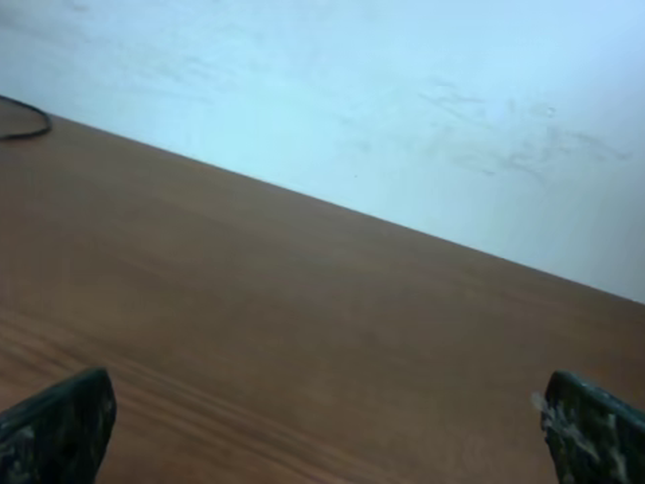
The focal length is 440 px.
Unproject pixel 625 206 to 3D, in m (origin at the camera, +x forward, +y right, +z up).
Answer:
(0.576, 0.408, 0.048)

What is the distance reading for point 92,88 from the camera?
67.9 centimetres

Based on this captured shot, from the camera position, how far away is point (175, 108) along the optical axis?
66.2 centimetres

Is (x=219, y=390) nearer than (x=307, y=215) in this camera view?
Yes

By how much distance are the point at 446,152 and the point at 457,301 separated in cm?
21.3

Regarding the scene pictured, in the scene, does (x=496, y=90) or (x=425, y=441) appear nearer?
(x=425, y=441)

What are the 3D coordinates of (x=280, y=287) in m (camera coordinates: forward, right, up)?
(0.467, -0.045, -0.048)

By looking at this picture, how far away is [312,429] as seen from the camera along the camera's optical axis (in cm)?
32.3

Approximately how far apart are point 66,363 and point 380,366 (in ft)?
0.837

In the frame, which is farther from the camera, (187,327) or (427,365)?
(427,365)

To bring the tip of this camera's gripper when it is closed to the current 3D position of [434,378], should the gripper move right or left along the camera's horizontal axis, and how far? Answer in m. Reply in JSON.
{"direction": "right", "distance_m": 0.102}

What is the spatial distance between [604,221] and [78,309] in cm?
64.0

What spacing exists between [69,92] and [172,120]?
18.0 cm

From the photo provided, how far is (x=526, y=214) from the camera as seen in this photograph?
2.007 feet

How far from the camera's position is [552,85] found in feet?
1.764

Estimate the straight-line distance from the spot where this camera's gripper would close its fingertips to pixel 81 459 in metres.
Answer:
0.049

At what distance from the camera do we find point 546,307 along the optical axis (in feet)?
1.812

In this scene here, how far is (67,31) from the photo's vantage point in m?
0.650

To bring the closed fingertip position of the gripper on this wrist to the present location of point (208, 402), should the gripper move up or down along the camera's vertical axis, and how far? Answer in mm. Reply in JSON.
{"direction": "down", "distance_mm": 84}

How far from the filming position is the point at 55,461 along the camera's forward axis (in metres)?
0.077

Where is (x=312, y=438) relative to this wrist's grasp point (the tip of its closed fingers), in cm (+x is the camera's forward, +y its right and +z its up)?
(22.1, -0.8, -10.8)

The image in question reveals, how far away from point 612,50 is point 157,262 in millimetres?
575

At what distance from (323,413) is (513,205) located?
16.78 inches

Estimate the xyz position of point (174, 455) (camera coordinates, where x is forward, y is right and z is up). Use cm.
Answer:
(28.4, -9.6, -13.8)

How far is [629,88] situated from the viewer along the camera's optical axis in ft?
1.703

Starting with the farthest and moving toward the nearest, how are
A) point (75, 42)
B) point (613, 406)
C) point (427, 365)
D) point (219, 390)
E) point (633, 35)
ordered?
1. point (75, 42)
2. point (633, 35)
3. point (427, 365)
4. point (219, 390)
5. point (613, 406)

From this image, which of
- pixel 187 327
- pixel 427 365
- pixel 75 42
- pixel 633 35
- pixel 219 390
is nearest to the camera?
pixel 219 390
